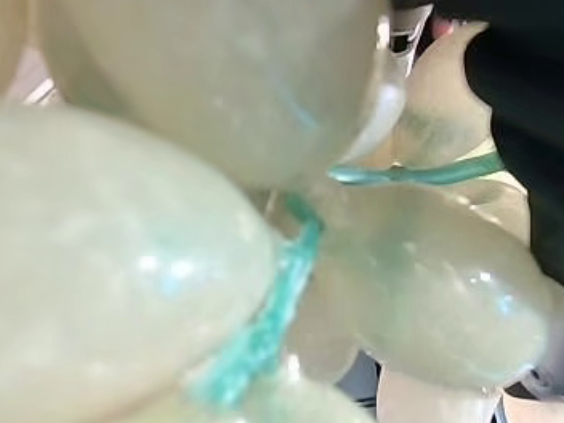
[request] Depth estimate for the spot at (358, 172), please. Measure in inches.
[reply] 3.5
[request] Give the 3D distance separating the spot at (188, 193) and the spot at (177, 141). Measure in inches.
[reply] 0.3
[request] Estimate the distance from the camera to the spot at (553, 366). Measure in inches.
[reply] 2.9
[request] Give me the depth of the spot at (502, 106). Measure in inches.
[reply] 2.4
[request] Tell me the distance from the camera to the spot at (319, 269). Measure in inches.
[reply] 2.9
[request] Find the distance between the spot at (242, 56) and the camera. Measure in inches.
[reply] 2.4
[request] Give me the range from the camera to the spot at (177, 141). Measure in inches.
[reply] 2.6
